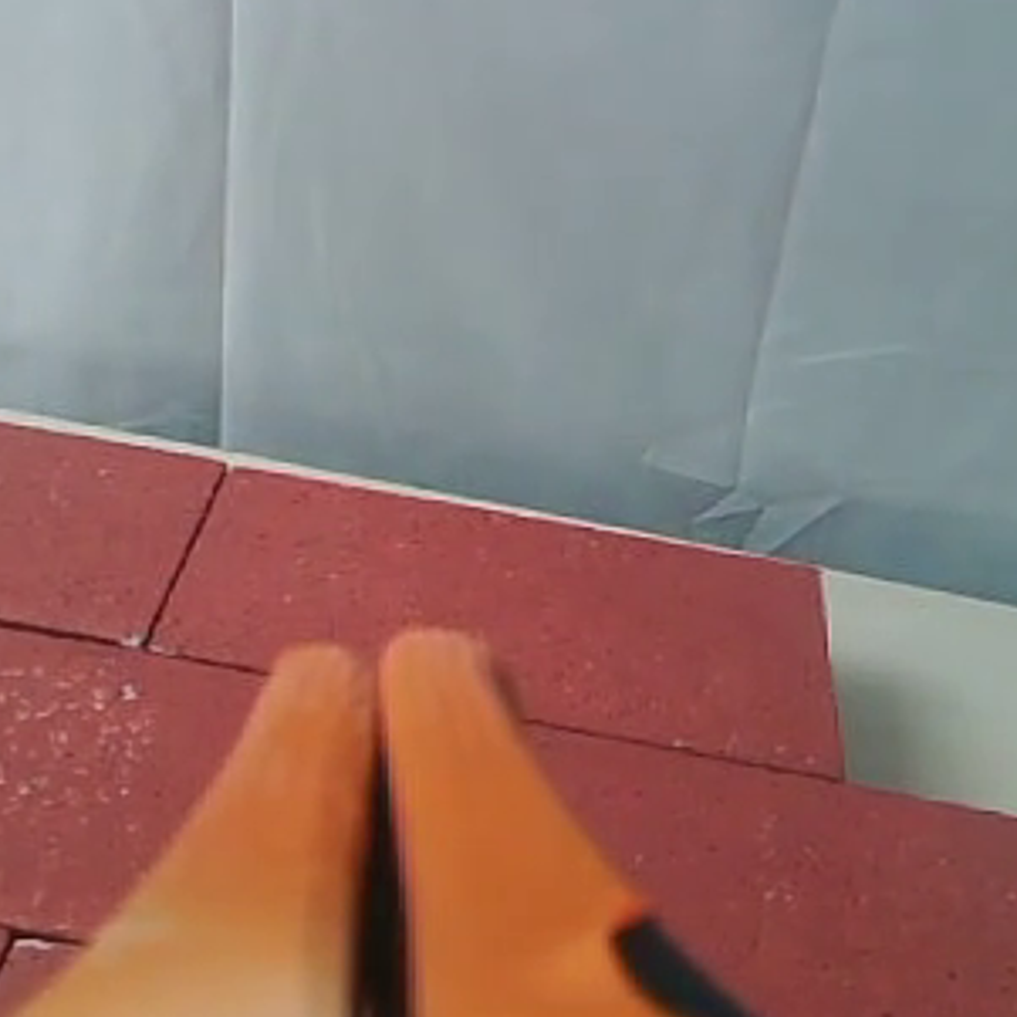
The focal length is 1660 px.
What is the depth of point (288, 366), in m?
0.78
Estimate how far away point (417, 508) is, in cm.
65.8
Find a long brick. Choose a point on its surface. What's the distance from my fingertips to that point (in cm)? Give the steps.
Where the fingertips would meet: at (384, 766), depth: about 12.0 cm
Long brick: at (650, 640), depth: about 60.1 cm
Ahead = object depth - fingertip depth = 60.1 - 12.0 = 48.1 cm
Right of the fingertips: about 9.4 cm
Down from the fingertips: about 8.2 cm
Distance = sqrt(ahead^2 + right^2 + down^2) = sqrt(48.1^2 + 9.4^2 + 8.2^2) = 49.7 cm
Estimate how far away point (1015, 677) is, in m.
0.68
